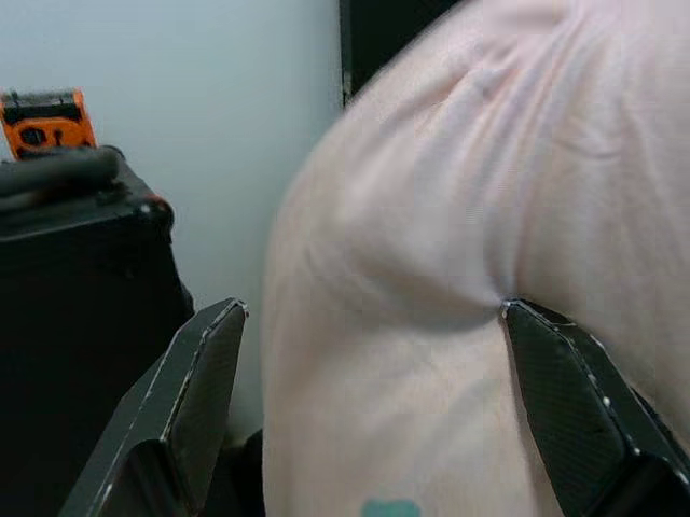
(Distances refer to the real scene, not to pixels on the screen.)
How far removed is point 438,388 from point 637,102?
78 millimetres

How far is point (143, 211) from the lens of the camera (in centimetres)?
34.3

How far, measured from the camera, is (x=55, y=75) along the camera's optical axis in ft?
1.64

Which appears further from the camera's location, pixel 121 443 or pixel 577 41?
pixel 577 41

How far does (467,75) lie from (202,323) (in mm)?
85

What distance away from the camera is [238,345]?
104 millimetres

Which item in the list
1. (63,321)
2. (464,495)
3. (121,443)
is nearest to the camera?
(121,443)

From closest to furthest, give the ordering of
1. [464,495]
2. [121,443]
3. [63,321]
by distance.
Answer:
[121,443] < [464,495] < [63,321]

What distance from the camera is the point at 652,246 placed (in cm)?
8.9

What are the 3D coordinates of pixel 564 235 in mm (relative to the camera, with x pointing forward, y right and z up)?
(101, 50, 5)

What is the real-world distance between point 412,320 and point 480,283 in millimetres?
20

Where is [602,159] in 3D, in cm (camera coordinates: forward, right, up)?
(9.4, 5.4, 2.1)

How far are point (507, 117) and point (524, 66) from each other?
0.046ft

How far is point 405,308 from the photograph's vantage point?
0.12 metres

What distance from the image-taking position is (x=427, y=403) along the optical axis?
4.42 inches

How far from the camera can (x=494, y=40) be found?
0.11m

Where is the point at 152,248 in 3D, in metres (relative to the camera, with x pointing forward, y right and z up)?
(0.357, -0.160, 0.007)

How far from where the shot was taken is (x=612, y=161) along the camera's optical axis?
0.09m

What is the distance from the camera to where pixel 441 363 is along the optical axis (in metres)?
0.11

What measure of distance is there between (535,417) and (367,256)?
0.05 meters

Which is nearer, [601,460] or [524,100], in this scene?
[601,460]

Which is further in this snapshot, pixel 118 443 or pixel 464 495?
pixel 464 495

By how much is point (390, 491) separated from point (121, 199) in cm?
33.5
